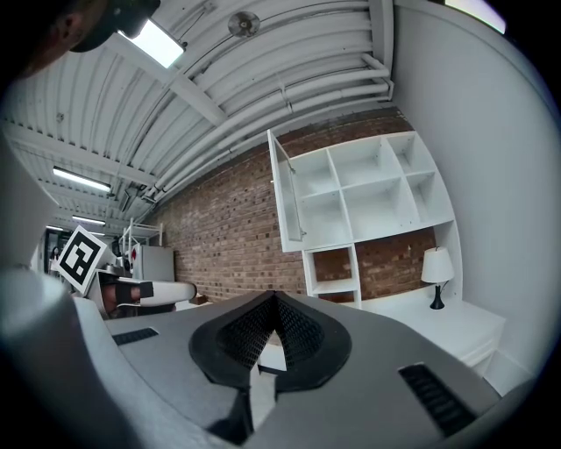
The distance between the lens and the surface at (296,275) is 104.8 centimeters.
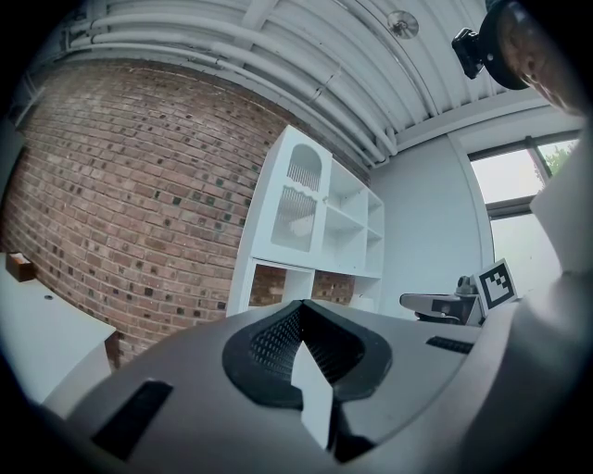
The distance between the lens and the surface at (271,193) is 50.4 centimeters.
